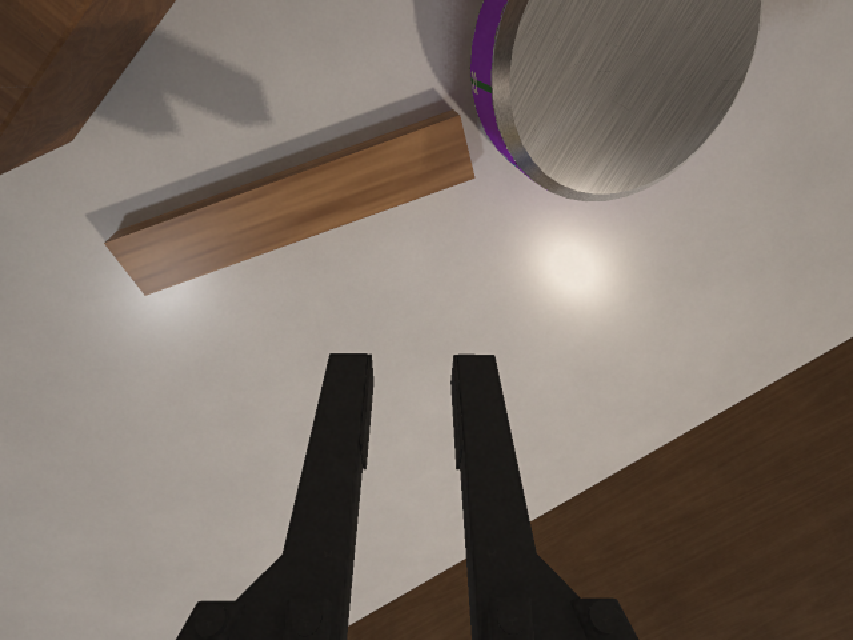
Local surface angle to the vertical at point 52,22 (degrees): 90°
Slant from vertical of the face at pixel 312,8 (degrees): 90°
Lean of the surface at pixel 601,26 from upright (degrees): 90°
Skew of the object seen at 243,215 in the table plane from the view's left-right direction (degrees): 17°
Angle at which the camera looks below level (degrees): 56°
